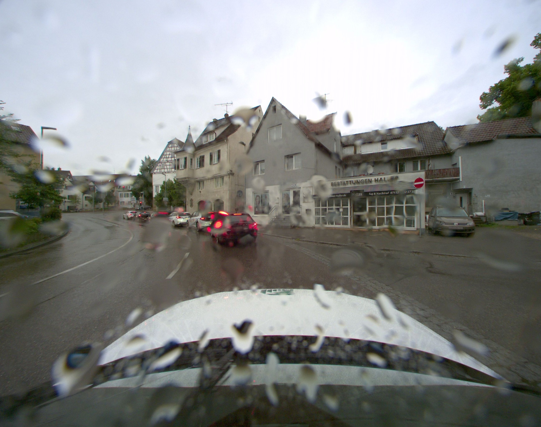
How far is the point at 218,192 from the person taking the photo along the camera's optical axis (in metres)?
23.8

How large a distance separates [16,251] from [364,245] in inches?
588

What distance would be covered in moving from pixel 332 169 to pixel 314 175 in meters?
4.84

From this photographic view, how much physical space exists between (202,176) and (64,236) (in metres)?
14.0

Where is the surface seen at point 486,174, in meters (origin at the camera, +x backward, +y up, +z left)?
(-17.83, 3.28, -18.70)

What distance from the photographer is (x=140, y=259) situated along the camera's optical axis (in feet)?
22.5

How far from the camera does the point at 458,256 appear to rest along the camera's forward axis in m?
7.02

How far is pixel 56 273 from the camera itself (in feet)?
18.1

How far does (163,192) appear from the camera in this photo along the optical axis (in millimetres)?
42108

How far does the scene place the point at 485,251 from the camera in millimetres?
7684

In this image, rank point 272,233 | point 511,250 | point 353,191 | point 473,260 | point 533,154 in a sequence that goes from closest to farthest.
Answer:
point 473,260 → point 511,250 → point 272,233 → point 353,191 → point 533,154

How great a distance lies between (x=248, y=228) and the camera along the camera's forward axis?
8.63 metres

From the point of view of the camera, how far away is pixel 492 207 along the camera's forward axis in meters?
17.7

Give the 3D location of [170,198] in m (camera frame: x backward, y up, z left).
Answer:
(-44.94, 3.07, 23.10)

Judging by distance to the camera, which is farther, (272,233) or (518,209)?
(518,209)

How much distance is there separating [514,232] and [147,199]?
83140 millimetres

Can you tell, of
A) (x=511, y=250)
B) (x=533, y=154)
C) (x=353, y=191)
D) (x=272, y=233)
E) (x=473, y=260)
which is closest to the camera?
(x=473, y=260)

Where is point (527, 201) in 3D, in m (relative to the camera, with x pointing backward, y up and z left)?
(-16.66, 0.85, -20.88)

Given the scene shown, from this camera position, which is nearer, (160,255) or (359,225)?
(160,255)

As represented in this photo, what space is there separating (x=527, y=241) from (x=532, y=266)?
5918mm

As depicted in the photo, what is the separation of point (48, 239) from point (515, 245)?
23783mm

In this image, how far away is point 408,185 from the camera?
1314 cm
